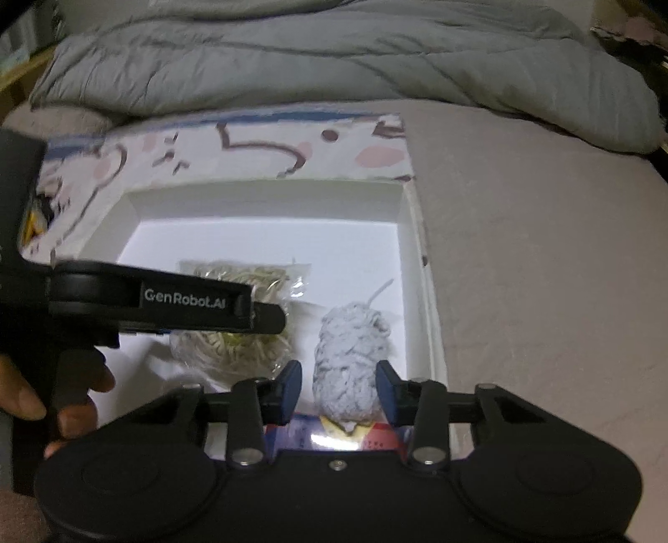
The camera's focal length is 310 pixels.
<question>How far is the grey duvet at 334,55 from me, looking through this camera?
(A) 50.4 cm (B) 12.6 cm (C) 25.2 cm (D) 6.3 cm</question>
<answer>(A)</answer>
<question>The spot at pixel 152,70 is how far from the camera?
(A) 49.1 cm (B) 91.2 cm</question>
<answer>(A)</answer>
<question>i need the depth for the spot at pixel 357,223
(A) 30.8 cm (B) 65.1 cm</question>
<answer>(A)</answer>
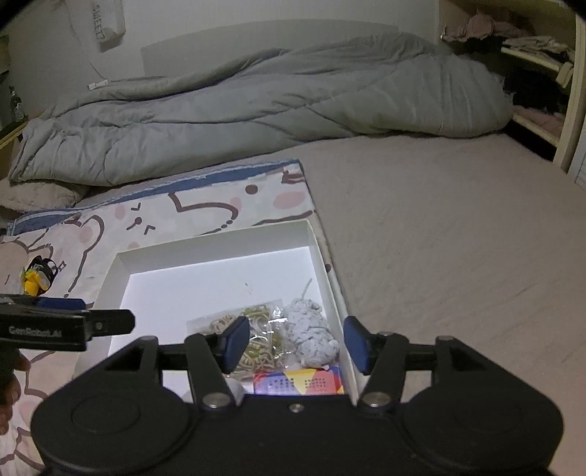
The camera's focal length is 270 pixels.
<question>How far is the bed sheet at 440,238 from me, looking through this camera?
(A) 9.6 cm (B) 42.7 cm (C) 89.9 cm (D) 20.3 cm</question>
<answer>(B)</answer>
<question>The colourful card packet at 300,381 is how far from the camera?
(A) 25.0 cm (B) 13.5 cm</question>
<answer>(A)</answer>
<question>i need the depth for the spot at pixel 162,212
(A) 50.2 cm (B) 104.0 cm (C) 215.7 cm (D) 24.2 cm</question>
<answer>(A)</answer>
